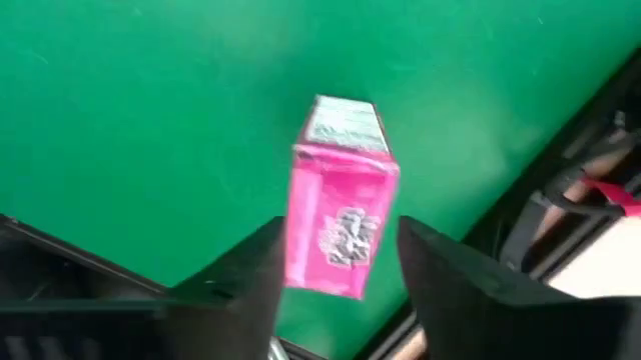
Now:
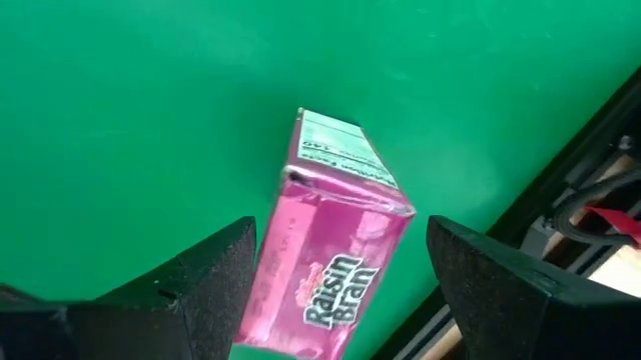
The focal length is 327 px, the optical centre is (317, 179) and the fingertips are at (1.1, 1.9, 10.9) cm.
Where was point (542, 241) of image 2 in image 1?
[540, 212]
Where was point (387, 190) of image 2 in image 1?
[378, 156]
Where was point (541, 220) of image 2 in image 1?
[538, 193]
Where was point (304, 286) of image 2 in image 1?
[323, 235]
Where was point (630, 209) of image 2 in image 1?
[627, 183]
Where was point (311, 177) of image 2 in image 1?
[317, 154]
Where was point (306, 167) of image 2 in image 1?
[313, 147]
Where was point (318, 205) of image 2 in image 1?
[323, 174]
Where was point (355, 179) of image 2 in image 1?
[352, 151]
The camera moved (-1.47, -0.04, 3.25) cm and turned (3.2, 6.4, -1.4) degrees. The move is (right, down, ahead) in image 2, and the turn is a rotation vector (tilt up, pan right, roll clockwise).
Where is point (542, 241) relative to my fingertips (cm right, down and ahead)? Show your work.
Same point in image 1: (540, 212)
Lens distortion: small
Without the rotation = (540, 212) rotated by (-3.2, -6.4, 1.4) degrees = (490, 233)
Shift in x = 490 − 542 = -52 px
Pixels from centre = 490 − 317 = 173 px
Depth = (focal length × move right − pixels from centre × move ahead) ÷ shift = (327 × (-1.47) − 173 × 3.25) ÷ (-52) = (-480.69 − 562.25) ÷ (-52) = -1042.94 ÷ (-52) = 20.1 cm
Right of the camera ≈ 14.0 cm
Down from the camera ≈ 3.9 cm
From the fingertips = (right, down, depth) − fingertips = (14.0, 3.9, 20.1) − (1.1, 1.9, 10.9) = (12.9, 2.0, 9.2) cm
Between the fingers? no
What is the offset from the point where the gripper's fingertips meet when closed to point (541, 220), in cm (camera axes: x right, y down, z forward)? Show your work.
Same point in image 1: (538, 193)
Lens distortion: small
Without the rotation = (538, 193) rotated by (-3.2, -6.4, 1.4) degrees = (489, 215)
Shift in x = 489 − 541 = -52 px
Pixels from centre = 489 − 317 = 172 px
Depth = (focal length × move right − pixels from centre × move ahead) ÷ shift = (327 × (-1.47) − 172 × 3.25) ÷ (-52) = (-480.69 − 559) ÷ (-52) = -1039.69 ÷ (-52) = 20.0 cm
Right of the camera ≈ 13.9 cm
Down from the camera ≈ 2.6 cm
From the fingertips = (right, down, depth) − fingertips = (13.9, 2.6, 20.0) − (1.1, 1.9, 10.9) = (12.8, 0.7, 9.1) cm
Between the fingers? no
